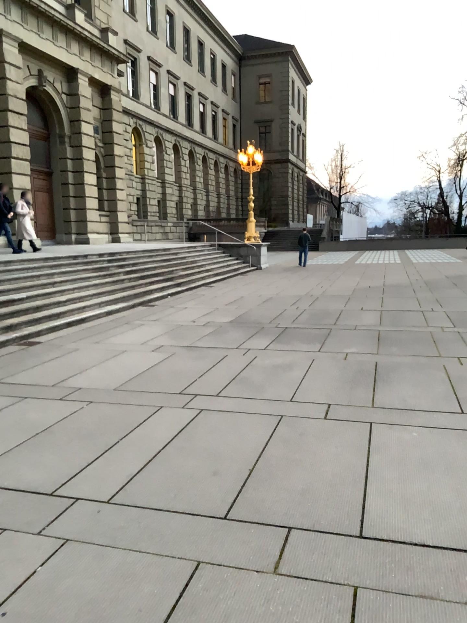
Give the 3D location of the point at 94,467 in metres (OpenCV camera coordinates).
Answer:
(-0.95, 1.12, 3.58)

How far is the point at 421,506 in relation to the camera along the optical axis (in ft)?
9.77

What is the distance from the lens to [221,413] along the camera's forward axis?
15.2 ft

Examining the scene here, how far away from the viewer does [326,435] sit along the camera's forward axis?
4055mm

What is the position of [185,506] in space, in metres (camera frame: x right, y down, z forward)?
(-0.28, 1.18, 3.04)

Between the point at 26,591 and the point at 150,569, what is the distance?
559 millimetres

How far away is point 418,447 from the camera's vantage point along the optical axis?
3771 mm

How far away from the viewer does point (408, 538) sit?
2678 millimetres

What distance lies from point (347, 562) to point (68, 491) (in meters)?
1.75

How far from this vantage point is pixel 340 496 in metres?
3.11

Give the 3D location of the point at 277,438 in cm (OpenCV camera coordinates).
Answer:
(35, 104, 404)

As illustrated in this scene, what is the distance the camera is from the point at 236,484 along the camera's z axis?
3.30 meters

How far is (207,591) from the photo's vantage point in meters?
2.32

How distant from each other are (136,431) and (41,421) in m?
0.92

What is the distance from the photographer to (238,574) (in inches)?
95.6
